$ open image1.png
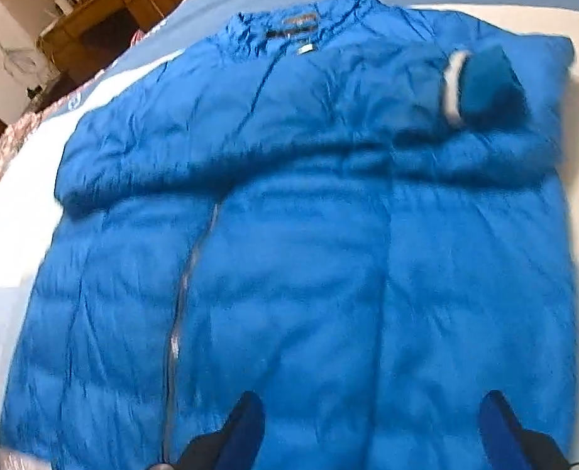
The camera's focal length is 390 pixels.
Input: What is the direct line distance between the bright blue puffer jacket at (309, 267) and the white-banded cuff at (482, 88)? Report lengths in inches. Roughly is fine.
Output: 6
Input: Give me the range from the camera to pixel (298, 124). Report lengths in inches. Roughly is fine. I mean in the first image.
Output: 11
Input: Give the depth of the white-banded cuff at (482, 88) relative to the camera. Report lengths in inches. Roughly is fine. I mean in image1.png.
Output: 9
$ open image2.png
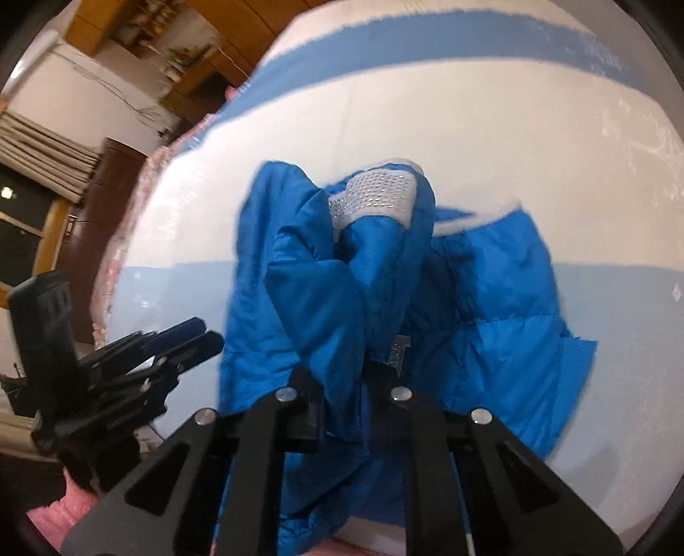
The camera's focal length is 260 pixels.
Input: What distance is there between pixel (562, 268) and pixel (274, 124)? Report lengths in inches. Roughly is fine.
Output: 18
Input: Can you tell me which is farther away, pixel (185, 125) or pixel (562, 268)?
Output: pixel (185, 125)
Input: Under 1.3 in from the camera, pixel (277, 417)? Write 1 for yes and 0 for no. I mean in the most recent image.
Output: 0
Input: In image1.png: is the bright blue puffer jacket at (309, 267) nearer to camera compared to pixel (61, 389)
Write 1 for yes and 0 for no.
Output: 1
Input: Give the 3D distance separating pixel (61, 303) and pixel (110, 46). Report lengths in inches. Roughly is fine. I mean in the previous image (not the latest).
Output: 105
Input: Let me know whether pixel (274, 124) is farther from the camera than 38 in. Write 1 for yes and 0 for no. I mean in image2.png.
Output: 0
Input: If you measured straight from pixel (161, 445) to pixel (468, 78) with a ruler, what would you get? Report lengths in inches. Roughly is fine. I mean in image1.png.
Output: 12
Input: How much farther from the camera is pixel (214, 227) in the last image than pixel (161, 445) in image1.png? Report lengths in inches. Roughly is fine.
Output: 7
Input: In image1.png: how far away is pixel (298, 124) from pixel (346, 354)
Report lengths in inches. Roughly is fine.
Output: 6
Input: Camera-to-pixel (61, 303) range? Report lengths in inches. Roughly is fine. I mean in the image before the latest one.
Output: 12
